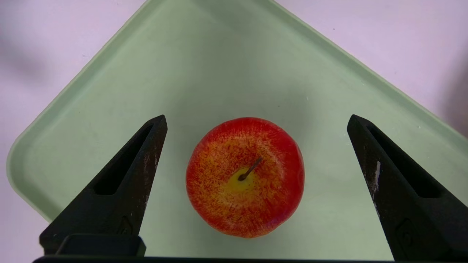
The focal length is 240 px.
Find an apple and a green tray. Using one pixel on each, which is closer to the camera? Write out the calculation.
Apple: pixel (244, 179), depth ≈ 14.6 cm
Green tray: pixel (207, 62), depth ≈ 22.2 cm
Compare the depths: 14.6 < 22.2
Answer: apple
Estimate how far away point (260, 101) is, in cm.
21.7
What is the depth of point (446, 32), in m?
0.23
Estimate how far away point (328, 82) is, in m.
0.22
